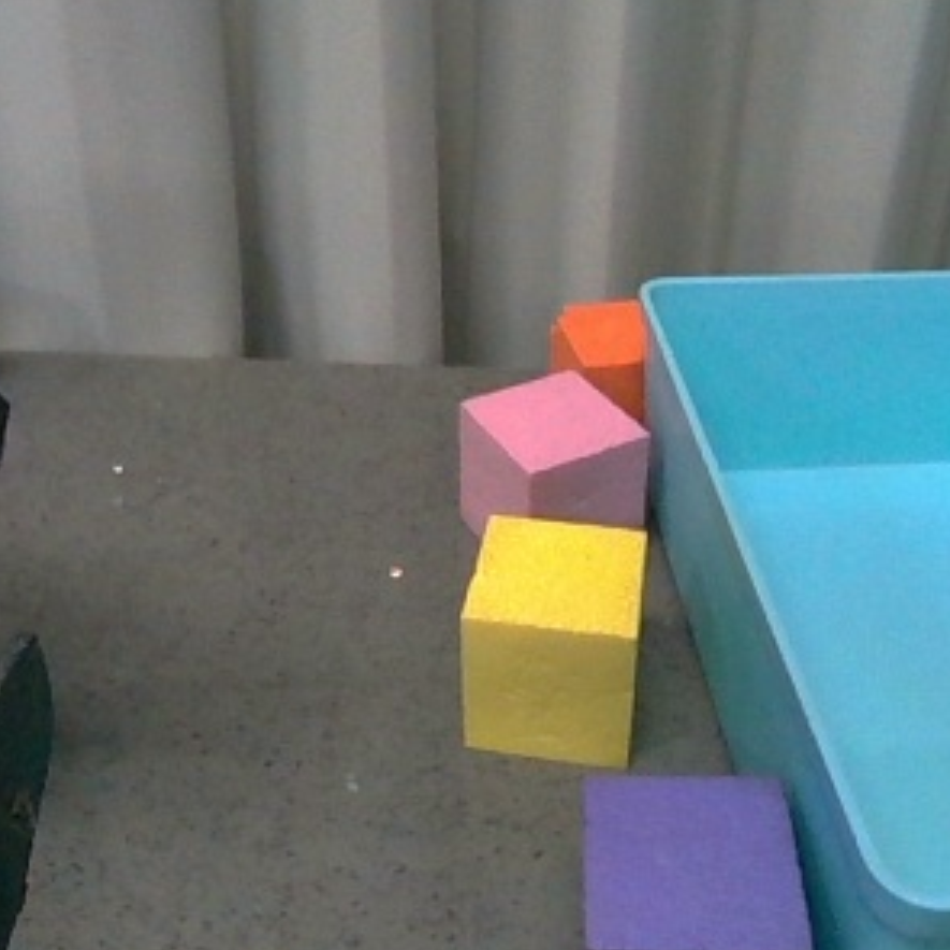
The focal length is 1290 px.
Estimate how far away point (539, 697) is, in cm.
44.7
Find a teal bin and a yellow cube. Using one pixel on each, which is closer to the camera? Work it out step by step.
Teal bin: at (935, 487), depth ≈ 60.1 cm
Yellow cube: at (555, 600), depth ≈ 44.1 cm
Depths: 44.1 < 60.1
Answer: yellow cube
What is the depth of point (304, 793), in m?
0.448
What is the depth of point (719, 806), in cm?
36.5
